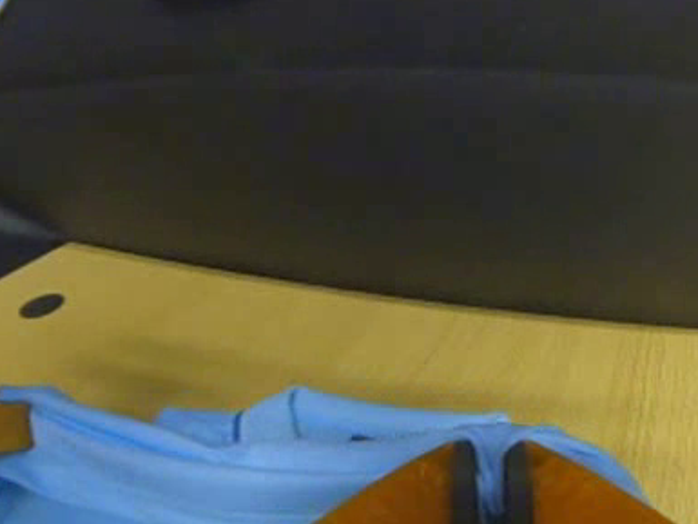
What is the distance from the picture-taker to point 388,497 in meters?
0.12

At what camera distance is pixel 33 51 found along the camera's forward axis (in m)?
0.42

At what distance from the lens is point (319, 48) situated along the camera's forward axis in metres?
0.30

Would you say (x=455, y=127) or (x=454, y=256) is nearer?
(x=455, y=127)

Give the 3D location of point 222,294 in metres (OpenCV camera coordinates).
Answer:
(-0.123, 0.036, 0.547)

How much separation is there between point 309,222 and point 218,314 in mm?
153

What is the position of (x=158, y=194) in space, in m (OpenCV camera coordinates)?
(-0.167, -0.062, 0.481)

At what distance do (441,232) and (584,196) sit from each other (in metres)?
0.10

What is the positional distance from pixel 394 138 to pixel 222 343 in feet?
0.82

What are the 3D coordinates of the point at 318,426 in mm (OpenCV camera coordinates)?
(-21, 105, 316)

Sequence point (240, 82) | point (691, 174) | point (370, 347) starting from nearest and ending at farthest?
point (691, 174) < point (240, 82) < point (370, 347)

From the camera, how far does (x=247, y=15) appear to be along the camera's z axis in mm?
305

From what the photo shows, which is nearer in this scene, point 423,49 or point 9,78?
point 423,49

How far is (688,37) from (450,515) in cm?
24.3

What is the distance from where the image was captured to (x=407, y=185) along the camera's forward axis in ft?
1.17

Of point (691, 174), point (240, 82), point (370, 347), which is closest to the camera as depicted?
point (691, 174)

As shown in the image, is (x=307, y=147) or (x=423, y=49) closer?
(x=423, y=49)

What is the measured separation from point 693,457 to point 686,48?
0.26 m

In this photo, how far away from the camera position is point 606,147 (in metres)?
0.28

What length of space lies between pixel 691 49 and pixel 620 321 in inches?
9.56

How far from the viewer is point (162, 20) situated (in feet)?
1.11

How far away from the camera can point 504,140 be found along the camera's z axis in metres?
0.30

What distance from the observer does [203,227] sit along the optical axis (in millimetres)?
491
